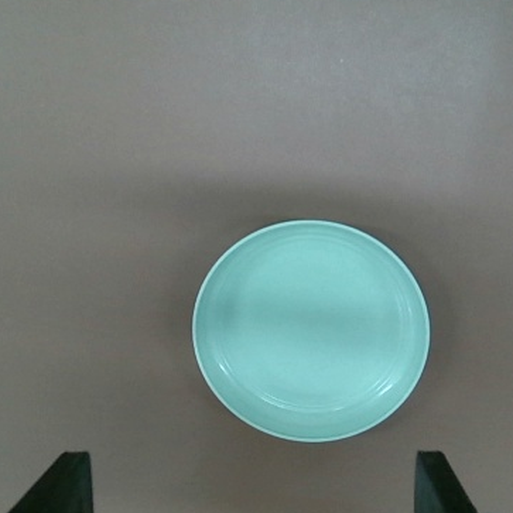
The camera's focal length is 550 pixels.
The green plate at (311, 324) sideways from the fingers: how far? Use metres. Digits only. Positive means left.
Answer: -0.029
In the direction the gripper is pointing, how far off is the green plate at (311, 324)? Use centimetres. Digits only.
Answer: 31.2
